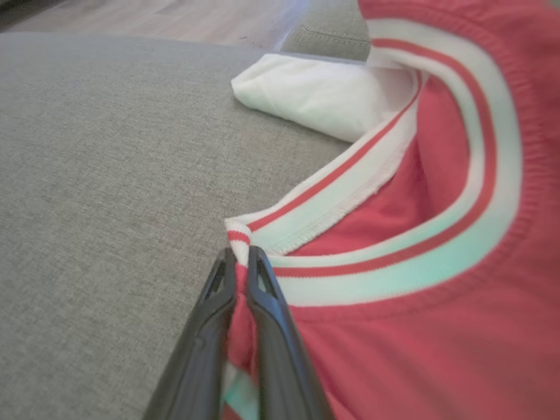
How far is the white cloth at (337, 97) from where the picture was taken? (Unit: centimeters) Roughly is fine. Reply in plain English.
Along the camera's viewing axis, the white cloth at (337, 97) is 14 cm out.
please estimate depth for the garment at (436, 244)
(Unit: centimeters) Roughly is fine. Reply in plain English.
The garment at (436, 244) has a depth from the camera of 9 cm.
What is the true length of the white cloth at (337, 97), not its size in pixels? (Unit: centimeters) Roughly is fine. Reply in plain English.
Physically, the white cloth at (337, 97) is about 9 cm in length.
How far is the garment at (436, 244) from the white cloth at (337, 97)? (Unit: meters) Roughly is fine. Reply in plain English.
Measured in 3D, the distance from the garment at (436, 244) to the white cloth at (337, 97) is 0.09 m.
